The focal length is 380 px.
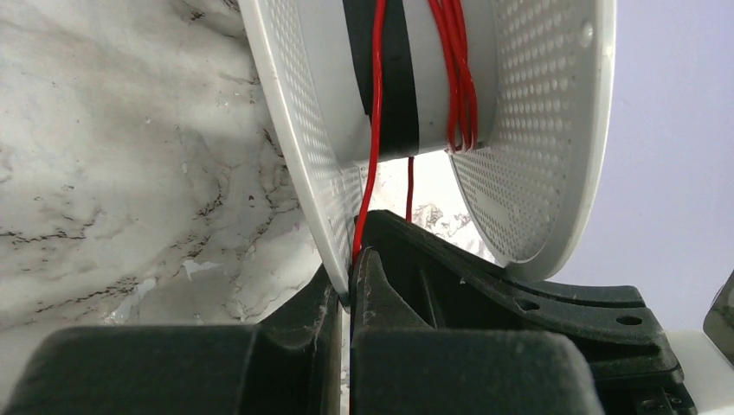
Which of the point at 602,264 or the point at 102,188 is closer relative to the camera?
the point at 102,188

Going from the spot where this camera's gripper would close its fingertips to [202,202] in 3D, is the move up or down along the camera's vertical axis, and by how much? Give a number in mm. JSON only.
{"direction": "up", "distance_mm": 23}

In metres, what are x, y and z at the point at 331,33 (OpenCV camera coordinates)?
(-0.016, -0.073, 0.152)

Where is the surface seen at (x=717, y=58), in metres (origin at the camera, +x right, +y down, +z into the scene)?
(0.545, -0.241, 0.584)

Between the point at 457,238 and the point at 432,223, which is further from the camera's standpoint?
the point at 457,238

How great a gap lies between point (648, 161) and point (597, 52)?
2.184ft

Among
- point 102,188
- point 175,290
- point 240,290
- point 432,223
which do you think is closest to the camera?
point 102,188

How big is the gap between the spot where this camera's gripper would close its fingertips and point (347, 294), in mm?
52

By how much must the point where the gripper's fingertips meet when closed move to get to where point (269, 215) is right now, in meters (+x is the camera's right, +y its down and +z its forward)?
(-0.048, -0.017, 0.056)

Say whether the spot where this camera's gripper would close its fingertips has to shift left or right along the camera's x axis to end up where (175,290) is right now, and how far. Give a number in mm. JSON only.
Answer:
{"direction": "left", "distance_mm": 77}

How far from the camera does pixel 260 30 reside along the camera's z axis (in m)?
0.084

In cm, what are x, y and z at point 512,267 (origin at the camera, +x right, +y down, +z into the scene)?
(6.4, 2.5, 16.7)

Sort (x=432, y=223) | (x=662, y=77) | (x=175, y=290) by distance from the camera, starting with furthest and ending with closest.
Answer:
(x=662, y=77) → (x=432, y=223) → (x=175, y=290)

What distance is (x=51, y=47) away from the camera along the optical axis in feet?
0.392

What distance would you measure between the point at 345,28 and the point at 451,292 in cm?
11.9

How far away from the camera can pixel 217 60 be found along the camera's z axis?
17.3 centimetres

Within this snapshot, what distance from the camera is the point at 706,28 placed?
59.2 centimetres

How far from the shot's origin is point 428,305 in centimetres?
16.4

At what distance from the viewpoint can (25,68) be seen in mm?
115

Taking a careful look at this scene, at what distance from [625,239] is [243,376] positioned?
0.753m

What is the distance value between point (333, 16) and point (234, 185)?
90 mm

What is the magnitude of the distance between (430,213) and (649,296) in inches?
18.53

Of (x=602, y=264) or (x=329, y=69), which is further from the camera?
(x=602, y=264)

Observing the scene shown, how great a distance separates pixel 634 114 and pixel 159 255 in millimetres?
746

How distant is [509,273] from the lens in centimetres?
16.6

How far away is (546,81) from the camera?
12.3cm

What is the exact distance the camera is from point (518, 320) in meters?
0.139
